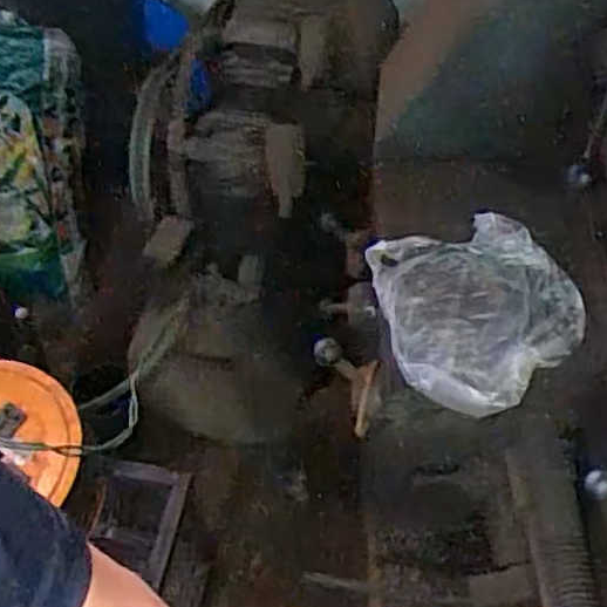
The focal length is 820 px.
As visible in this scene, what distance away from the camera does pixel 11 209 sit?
5.389 feet

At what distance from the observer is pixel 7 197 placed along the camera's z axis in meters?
1.627

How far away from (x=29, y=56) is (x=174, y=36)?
283mm

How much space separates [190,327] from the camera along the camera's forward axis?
1.300 m

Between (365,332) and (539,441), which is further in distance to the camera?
(365,332)

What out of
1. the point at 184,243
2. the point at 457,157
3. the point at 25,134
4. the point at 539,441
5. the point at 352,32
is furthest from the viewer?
the point at 25,134

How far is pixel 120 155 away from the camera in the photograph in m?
1.575

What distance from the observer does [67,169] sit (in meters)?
1.595

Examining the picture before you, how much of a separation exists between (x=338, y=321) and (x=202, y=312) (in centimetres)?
28.7

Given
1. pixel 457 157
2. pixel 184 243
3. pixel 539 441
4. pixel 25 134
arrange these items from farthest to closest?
pixel 25 134 → pixel 184 243 → pixel 457 157 → pixel 539 441

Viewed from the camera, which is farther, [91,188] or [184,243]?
[91,188]

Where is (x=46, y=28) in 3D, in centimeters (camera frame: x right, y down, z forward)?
(-47.9, -51.2, 149.9)

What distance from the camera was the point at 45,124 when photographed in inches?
61.47

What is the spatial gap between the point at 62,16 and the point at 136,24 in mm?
139

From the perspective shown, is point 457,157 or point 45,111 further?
point 45,111

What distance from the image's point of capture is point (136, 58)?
1488 mm

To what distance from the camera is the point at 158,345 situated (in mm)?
1341

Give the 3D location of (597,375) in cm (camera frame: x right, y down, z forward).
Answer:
(26.8, 6.5, 75.2)

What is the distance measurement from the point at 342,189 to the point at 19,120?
0.801 metres

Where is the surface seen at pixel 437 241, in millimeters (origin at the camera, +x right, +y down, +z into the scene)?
(148, -68, 902)

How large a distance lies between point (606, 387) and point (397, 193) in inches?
13.47

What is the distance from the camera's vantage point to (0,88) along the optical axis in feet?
4.935

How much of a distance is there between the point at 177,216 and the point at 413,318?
0.487m
